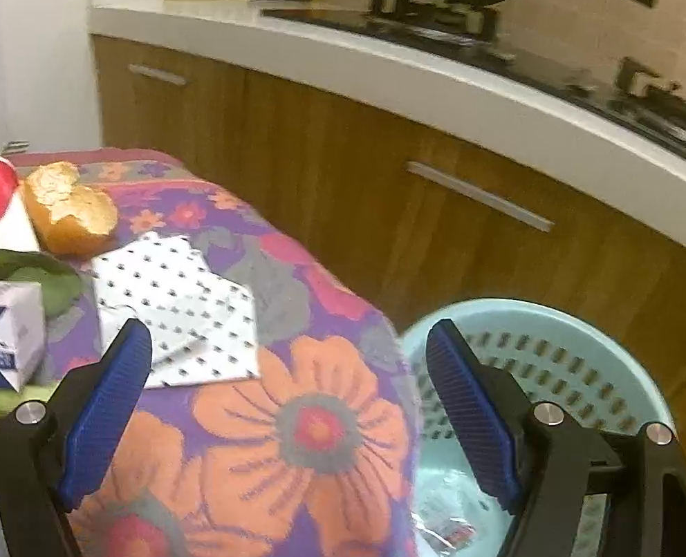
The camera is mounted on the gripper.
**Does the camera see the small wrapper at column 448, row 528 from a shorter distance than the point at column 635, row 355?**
No

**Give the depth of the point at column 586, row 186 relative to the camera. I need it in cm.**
I'd estimate 30.5 cm.

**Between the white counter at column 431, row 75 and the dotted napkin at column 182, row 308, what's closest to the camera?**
The dotted napkin is closer to the camera.

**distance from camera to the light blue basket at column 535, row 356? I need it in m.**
Roughly 0.381 m.

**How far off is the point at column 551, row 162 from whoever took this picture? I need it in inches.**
12.3 in from the camera.

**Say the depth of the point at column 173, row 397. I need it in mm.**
181 mm.

